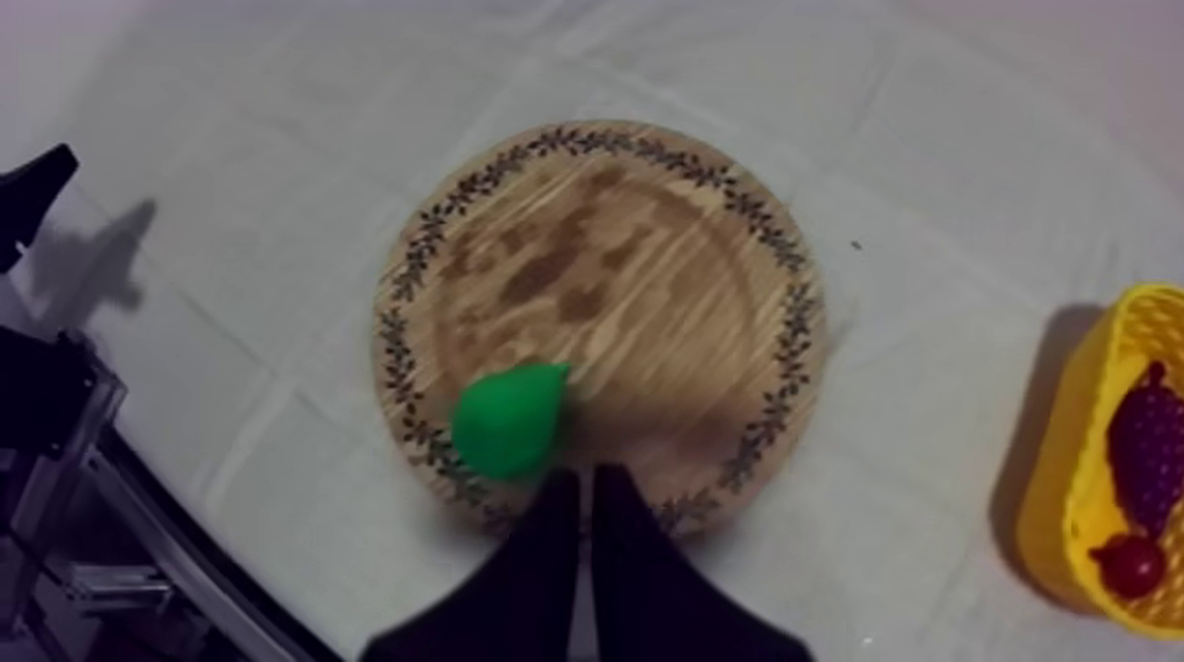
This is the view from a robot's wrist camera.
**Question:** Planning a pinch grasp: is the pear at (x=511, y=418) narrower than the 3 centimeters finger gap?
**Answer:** no

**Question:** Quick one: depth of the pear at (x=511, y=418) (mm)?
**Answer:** ~382 millimeters

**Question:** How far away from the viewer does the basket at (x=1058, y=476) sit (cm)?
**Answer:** ~34.4 centimeters

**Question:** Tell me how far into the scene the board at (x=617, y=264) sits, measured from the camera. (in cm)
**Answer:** ~46.4 centimeters

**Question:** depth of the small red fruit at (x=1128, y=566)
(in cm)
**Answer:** ~36.2 centimeters

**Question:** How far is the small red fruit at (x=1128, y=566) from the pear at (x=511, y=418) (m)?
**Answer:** ~0.437 meters

